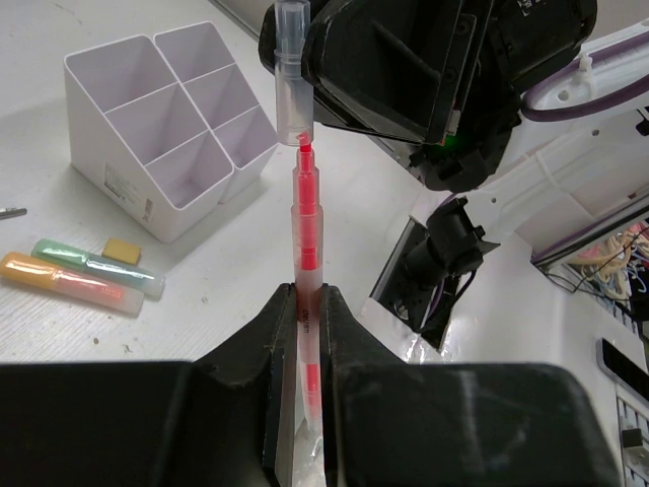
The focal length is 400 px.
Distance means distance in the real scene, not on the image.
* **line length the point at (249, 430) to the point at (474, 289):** 66.2 cm
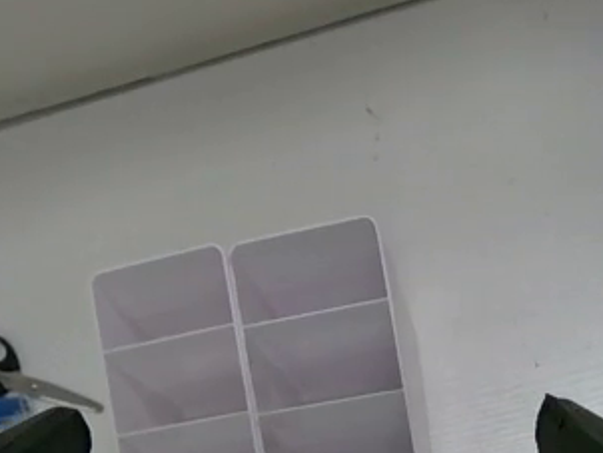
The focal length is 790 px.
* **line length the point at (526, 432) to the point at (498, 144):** 24.6 cm
